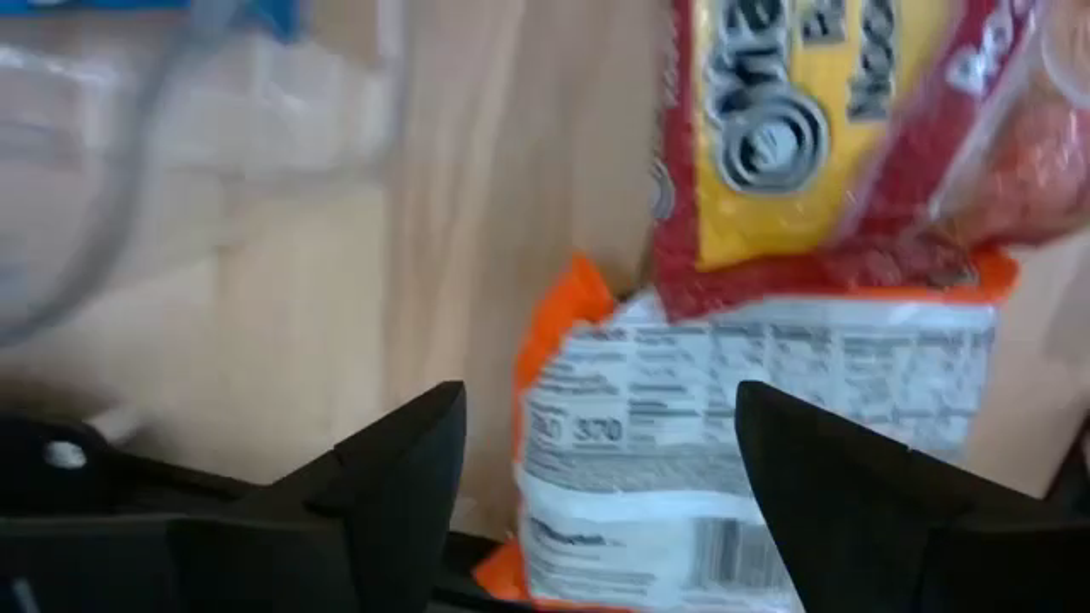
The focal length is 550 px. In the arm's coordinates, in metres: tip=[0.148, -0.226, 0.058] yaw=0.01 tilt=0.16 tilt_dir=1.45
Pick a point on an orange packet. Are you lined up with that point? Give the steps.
Orange packet: pixel (656, 435)
Where the gripper would land: (590, 372)
Offset right in the image ~ 0.016 m
Offset up in the image ~ -0.016 m
Image right, in the arm's axes = (cos(yaw), sin(yaw)) = (cos(0.01), sin(0.01)) = (1.000, 0.010)
Image up, in the arm's axes = (-sin(yaw), cos(yaw)) = (-0.010, 1.000)
Move = offset right * image right + offset up * image up = 0.016 * (1.000, 0.010) + (-0.016) * (-0.010, 1.000) = (0.016, -0.016) m
Goal = tip + move = (0.148, -0.226) + (0.016, -0.016) = (0.164, -0.242) m
Distance to move = sqrt(0.016**2 + (-0.016)**2) = 0.023 m
Lined up (within 0.02 m)? 0.023 >= 0.02, so no
